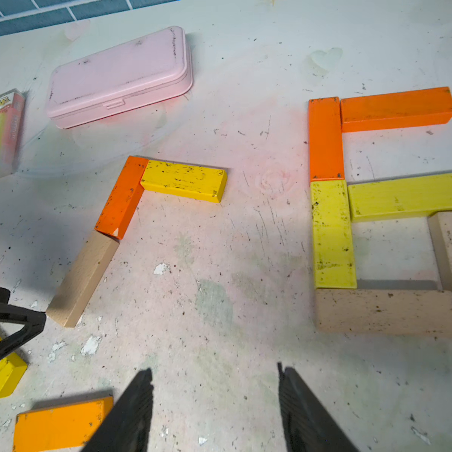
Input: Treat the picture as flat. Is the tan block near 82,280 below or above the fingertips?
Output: Above.
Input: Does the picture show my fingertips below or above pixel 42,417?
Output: Above.
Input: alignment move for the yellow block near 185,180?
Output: 27 millimetres left, 17 millimetres up.
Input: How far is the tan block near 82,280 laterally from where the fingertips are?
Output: 128 millimetres left.
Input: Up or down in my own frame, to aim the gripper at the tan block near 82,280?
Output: Down.
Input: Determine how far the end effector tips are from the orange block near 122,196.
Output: Roughly 223 millimetres.
